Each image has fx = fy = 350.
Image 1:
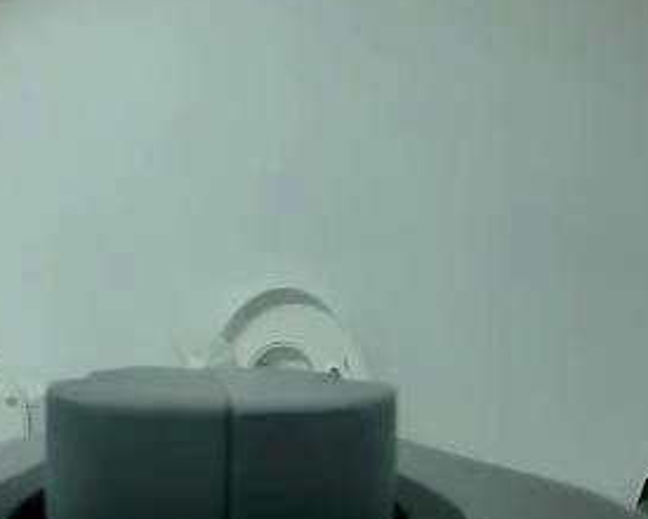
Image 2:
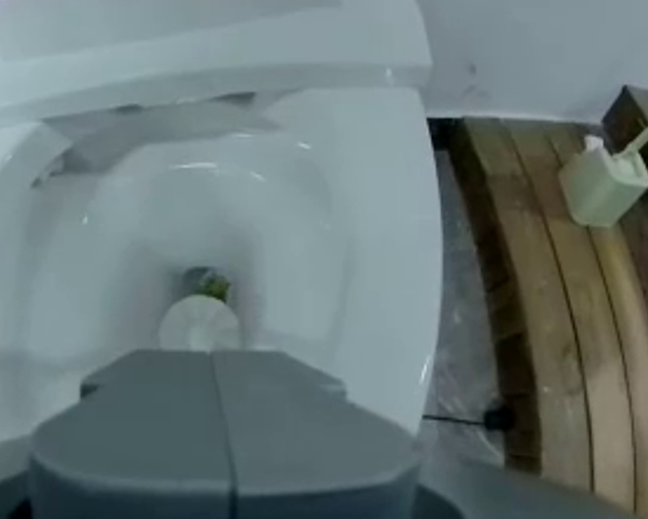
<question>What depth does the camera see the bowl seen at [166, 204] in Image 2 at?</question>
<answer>Roughly 36.2 cm.</answer>
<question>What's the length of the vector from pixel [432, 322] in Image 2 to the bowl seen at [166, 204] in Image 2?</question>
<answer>My estimate is 30.3 cm.</answer>
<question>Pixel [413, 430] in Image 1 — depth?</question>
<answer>About 88.4 cm.</answer>
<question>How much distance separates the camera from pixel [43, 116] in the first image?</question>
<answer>The camera is 86.4 cm from pixel [43, 116] in the first image.</answer>
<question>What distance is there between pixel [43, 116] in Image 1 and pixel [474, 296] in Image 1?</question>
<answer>137.8 cm or so.</answer>
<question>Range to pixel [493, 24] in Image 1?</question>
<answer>I'd estimate 86.1 cm.</answer>
